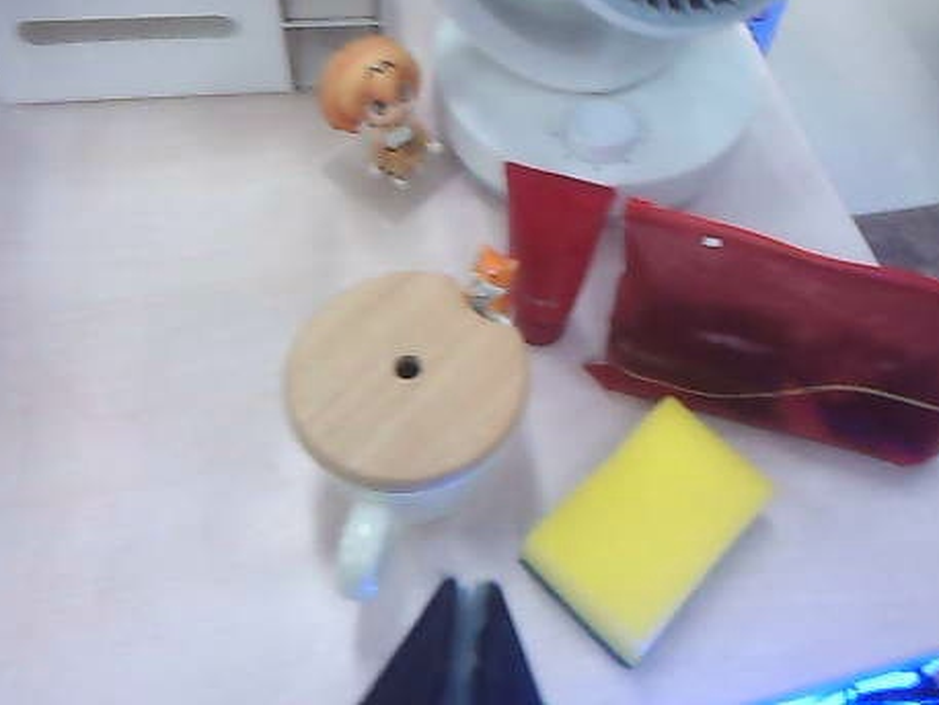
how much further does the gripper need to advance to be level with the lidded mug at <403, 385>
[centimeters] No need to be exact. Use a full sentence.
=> Moving straight along its axis, the tool tip reaches the level of the lidded mug at <403, 385> after 25 centimeters.
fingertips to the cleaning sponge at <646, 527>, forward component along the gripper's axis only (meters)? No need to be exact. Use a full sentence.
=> The cleaning sponge at <646, 527> lies ahead of the gripper tips, along the gripper axis, by 0.24 meters.
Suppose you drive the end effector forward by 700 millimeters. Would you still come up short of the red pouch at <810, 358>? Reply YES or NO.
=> NO
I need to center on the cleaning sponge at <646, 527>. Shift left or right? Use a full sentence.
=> With the gripper as reference, the cleaning sponge at <646, 527> sits to the right.
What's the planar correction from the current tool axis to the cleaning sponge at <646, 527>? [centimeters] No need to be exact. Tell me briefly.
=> Move 5 centimeters right and 25 centimeters down.
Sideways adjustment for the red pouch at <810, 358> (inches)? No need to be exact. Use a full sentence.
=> Compared with the fingertips, the red pouch at <810, 358> sits off to the side by 5 inches right.
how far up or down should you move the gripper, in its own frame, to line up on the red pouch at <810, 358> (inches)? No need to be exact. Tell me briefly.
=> The gripper should go 8 inches down.
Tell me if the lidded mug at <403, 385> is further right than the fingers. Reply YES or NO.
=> NO
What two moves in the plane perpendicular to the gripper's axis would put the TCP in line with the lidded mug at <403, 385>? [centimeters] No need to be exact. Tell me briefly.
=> Move 6 centimeters left and 18 centimeters down.
